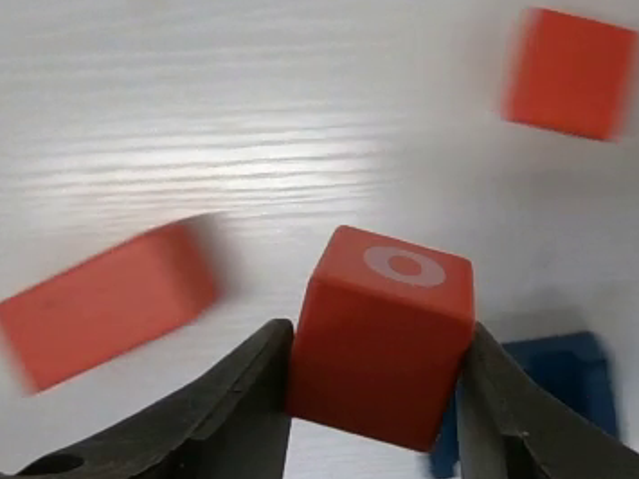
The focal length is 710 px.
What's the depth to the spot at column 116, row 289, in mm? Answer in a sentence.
The depth of the spot at column 116, row 289 is 212 mm.

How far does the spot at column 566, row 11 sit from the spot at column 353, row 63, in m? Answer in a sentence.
The real-world distance between the spot at column 353, row 63 and the spot at column 566, row 11 is approximately 0.066 m.

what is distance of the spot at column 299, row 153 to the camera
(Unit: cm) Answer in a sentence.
Along the camera's viewing axis, the spot at column 299, row 153 is 22.6 cm out.

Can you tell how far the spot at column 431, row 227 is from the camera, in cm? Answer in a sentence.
The estimated depth of the spot at column 431, row 227 from the camera is 22.2 cm.

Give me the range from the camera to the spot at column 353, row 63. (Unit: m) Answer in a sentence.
Looking through the camera, the spot at column 353, row 63 is about 0.218 m away.

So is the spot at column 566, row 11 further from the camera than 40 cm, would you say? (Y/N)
N

